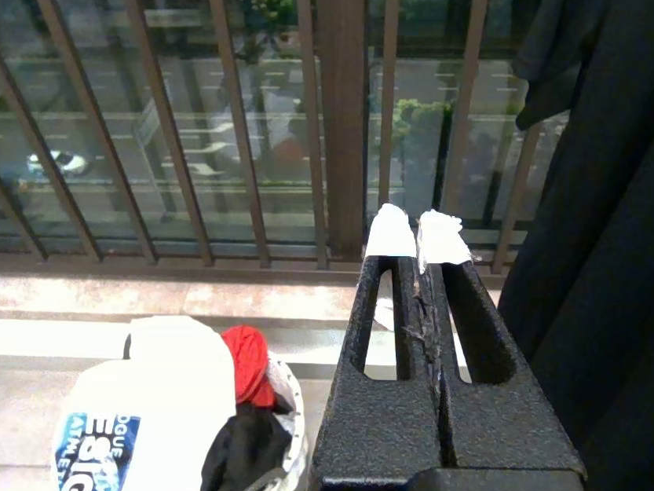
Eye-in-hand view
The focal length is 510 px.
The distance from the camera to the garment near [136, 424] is 33.8 inches.
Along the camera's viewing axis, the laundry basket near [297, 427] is 34.4 inches out.
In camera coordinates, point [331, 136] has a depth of 36.1 inches.
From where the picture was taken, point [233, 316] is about 44.6 inches away.
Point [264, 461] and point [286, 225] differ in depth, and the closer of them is point [264, 461].
